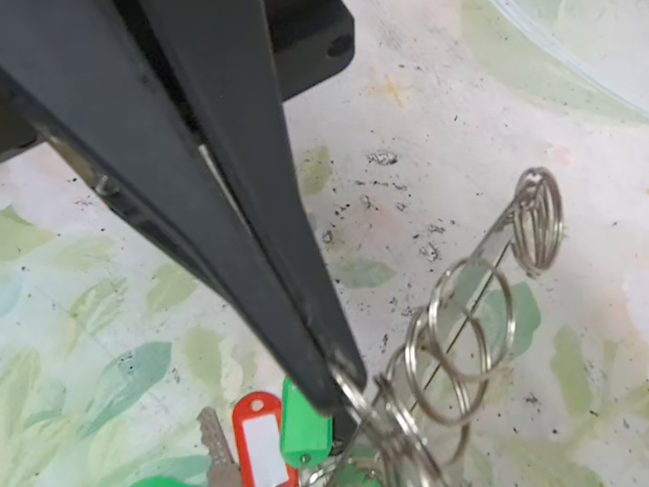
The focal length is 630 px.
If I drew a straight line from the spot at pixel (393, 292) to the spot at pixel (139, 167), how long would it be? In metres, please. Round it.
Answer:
About 0.23 m
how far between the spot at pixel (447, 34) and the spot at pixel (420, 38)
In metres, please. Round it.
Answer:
About 0.02 m
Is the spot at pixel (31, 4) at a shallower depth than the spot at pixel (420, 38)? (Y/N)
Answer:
Y
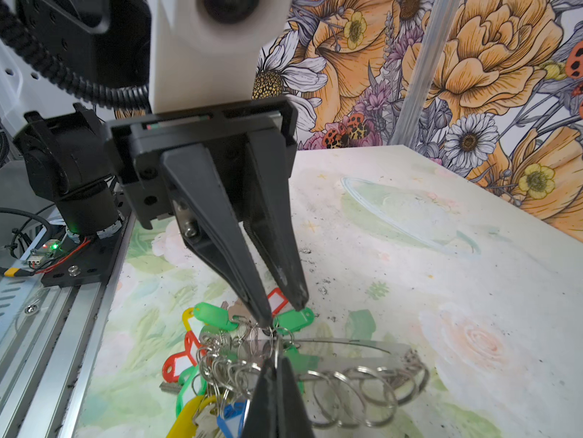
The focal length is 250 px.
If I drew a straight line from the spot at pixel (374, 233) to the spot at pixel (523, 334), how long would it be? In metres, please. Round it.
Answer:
About 0.20 m
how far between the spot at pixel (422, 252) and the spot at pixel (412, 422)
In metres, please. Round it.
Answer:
About 0.23 m
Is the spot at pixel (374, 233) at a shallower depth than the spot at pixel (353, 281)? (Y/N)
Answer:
N
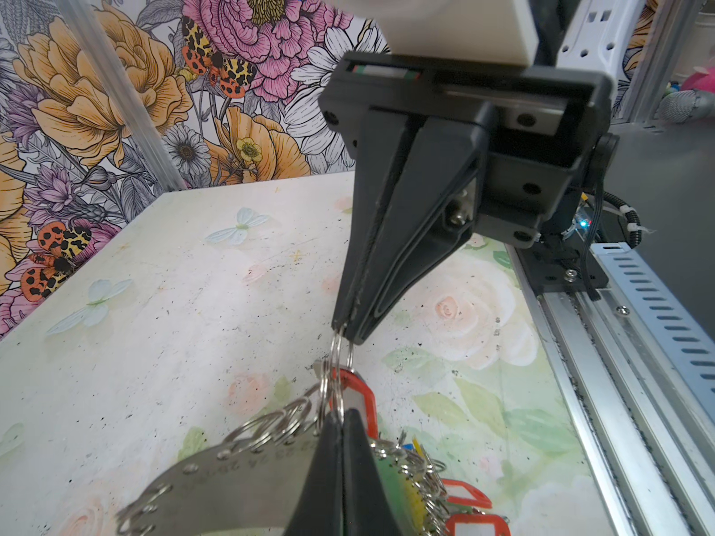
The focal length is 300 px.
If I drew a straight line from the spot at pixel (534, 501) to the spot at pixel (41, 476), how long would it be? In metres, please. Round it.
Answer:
About 0.42 m
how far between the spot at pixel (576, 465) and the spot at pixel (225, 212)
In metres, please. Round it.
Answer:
About 0.59 m
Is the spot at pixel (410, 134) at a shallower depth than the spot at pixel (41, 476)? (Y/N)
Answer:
Y
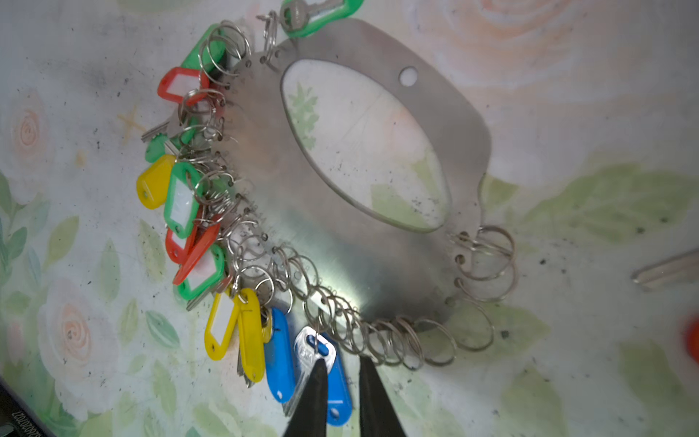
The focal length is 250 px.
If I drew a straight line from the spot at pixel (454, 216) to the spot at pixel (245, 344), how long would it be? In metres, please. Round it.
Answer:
About 0.13 m
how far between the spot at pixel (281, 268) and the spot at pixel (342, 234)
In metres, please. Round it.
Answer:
About 0.04 m
